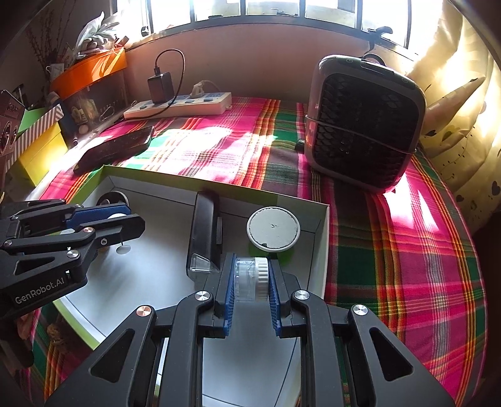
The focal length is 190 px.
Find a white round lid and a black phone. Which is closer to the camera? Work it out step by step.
White round lid: pixel (273, 232), depth ≈ 11.8 cm
Black phone: pixel (116, 149), depth ≈ 24.8 cm
Depths: 11.8 < 24.8
Answer: white round lid
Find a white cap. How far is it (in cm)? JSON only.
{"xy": [261, 278], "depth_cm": 10.2}
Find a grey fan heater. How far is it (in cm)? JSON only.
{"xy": [365, 125], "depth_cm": 13.6}
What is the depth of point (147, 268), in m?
0.135
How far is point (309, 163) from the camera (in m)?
0.202
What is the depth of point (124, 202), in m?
0.158
